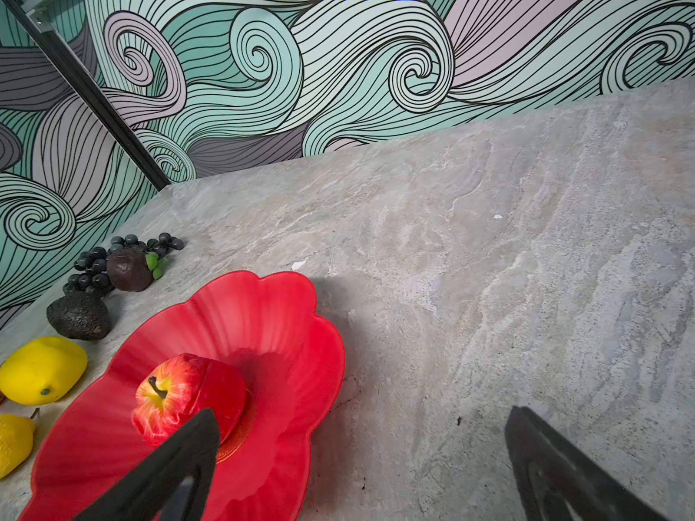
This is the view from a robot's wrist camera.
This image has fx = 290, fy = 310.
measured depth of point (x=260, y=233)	476 mm.
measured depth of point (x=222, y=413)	230 mm.
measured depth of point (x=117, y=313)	453 mm.
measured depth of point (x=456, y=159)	433 mm.
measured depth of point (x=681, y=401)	167 mm.
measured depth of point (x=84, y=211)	700 mm.
